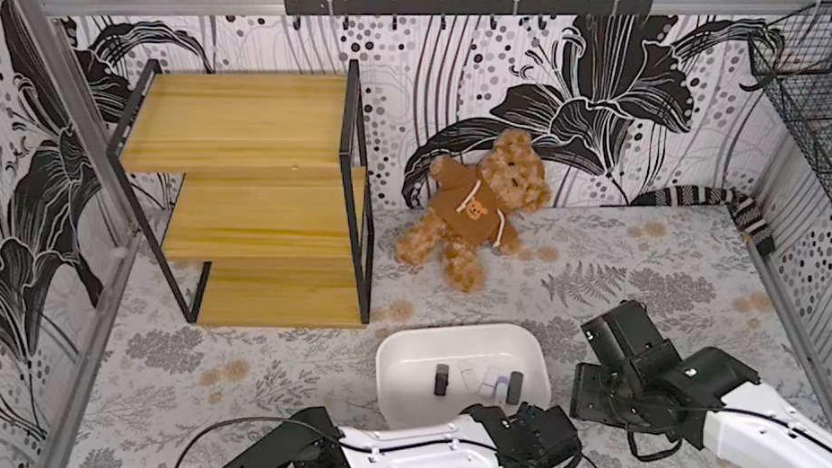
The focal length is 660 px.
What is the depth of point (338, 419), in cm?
96.7
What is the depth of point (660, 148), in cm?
118.1
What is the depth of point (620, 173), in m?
1.217
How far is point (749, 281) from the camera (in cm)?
113.6
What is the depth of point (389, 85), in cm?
107.3
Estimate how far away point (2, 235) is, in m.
0.890
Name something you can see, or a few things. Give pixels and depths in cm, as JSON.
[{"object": "white plastic storage box", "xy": [426, 370], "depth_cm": 102.0}, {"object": "brown teddy bear", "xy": [475, 205], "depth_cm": 112.0}, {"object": "striped black white cloth", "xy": [746, 209], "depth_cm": 123.3}, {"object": "wooden shelf black metal frame", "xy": [258, 207], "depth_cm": 101.5}]
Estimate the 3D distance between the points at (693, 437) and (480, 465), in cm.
18.9
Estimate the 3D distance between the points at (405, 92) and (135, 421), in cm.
66.5
